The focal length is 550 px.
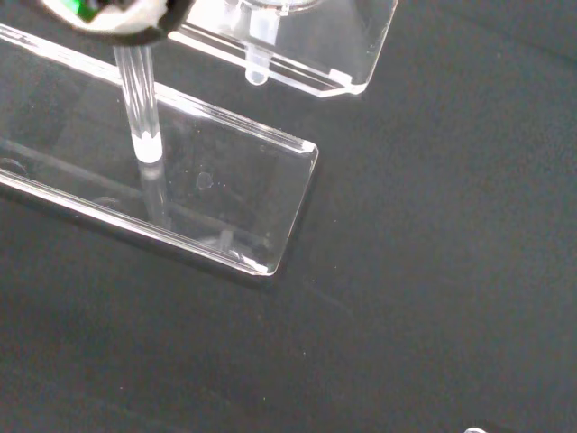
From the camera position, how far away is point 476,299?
34.9cm

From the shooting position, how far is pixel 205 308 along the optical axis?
31.8cm

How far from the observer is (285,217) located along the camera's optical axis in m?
0.346

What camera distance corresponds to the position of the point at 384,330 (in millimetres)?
331

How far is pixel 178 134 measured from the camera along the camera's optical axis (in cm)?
35.4

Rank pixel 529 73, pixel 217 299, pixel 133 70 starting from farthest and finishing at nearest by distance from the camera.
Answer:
pixel 529 73
pixel 217 299
pixel 133 70

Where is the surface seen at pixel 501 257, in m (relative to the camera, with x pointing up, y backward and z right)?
(-0.026, -0.362, 0.138)

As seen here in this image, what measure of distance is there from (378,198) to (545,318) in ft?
0.425

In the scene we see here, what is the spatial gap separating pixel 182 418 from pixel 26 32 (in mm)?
264

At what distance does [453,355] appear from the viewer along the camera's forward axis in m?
0.333

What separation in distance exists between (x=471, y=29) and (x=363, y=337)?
0.258 meters

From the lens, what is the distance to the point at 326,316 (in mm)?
329

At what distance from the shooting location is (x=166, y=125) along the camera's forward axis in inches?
13.96

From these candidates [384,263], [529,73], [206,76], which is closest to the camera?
[384,263]

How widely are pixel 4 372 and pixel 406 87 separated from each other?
0.310m

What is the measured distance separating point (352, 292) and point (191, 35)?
20.6cm

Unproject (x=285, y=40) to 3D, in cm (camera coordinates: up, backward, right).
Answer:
(5.5, -17.1, -0.2)

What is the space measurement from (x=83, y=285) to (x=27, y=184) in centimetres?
7.1

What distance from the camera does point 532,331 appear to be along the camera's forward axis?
0.347 m

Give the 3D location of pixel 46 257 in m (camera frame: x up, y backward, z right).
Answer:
(-0.023, -0.314, -0.138)

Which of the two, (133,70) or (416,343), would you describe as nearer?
(133,70)

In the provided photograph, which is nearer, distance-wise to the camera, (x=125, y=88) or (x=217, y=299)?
(x=125, y=88)

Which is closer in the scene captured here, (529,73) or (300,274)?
(300,274)
